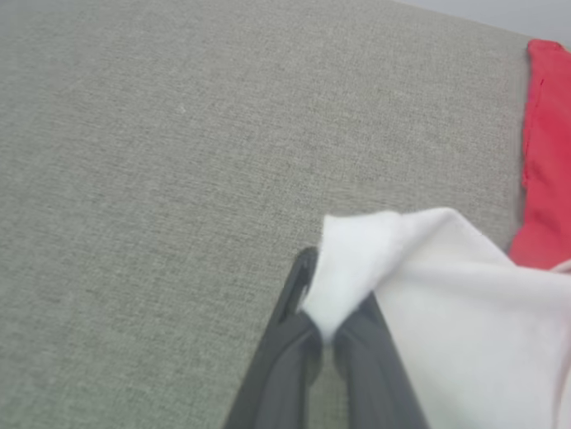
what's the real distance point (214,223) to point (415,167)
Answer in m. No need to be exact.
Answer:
Best guess: 0.10 m.
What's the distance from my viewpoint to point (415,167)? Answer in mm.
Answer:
201 mm or so.
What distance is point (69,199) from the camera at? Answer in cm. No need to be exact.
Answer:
It's about 19 cm away.
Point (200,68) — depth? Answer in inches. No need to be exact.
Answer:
Depth: 10 in.
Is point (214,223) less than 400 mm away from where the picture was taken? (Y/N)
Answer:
Y.
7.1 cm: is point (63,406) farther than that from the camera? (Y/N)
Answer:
Y.
